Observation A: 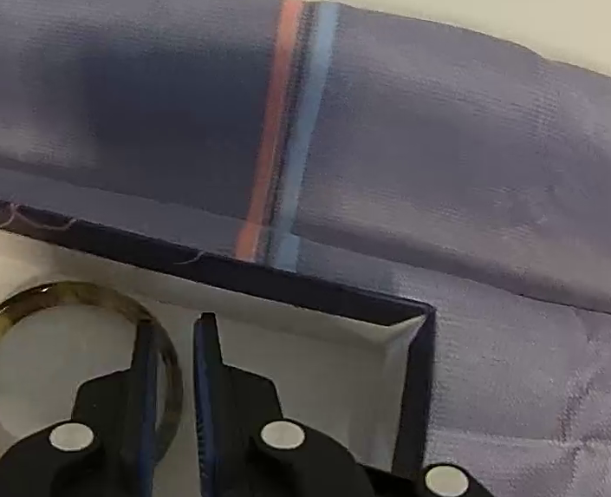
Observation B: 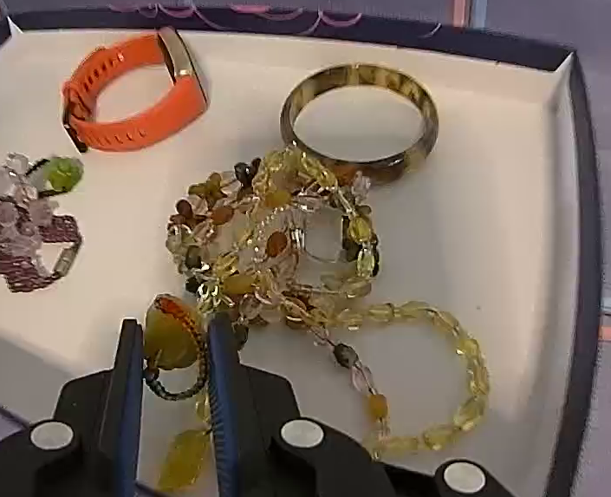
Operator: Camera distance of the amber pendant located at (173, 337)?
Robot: about 124 mm
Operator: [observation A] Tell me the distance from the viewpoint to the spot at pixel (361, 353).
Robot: about 141 mm
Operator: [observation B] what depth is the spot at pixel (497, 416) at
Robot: about 138 mm
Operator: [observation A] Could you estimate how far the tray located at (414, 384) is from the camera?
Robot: about 119 mm
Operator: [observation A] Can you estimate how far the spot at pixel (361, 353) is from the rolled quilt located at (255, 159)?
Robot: about 83 mm
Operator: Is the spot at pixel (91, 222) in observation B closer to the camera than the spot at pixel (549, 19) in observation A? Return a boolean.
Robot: false
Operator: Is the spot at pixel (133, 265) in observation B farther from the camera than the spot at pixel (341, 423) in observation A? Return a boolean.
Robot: true
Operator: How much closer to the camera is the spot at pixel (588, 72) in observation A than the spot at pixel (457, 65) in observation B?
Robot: 36 mm
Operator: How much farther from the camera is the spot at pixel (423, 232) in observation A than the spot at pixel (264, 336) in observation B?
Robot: 38 mm
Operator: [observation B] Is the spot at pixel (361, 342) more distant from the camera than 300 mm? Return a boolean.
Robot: false
